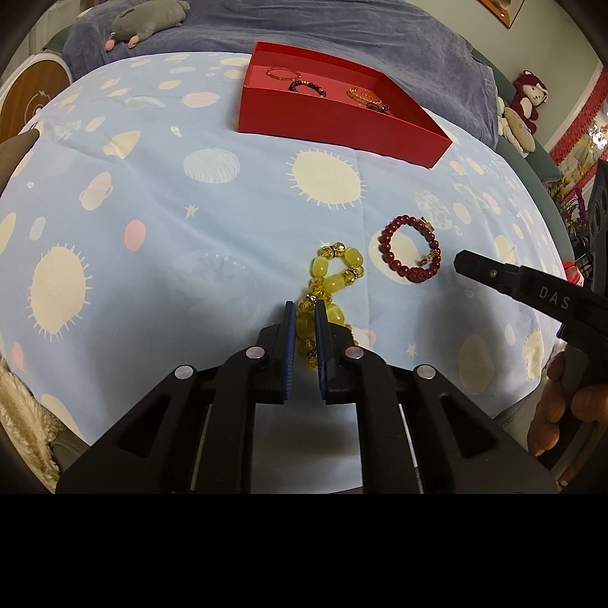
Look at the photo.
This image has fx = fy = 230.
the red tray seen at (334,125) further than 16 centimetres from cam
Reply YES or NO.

YES

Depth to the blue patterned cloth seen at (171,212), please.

13.5 centimetres

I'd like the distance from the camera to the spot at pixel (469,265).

13.9 centimetres

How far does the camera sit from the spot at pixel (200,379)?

6.5 centimetres

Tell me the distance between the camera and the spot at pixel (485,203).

27.1 centimetres

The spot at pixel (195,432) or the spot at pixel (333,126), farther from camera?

the spot at pixel (333,126)

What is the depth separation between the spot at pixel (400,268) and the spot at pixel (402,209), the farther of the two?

3.9 centimetres

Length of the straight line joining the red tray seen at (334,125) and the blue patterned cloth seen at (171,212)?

16.3 centimetres

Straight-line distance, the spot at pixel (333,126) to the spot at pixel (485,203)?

25.9 centimetres

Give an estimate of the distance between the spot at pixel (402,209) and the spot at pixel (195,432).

21.3 centimetres

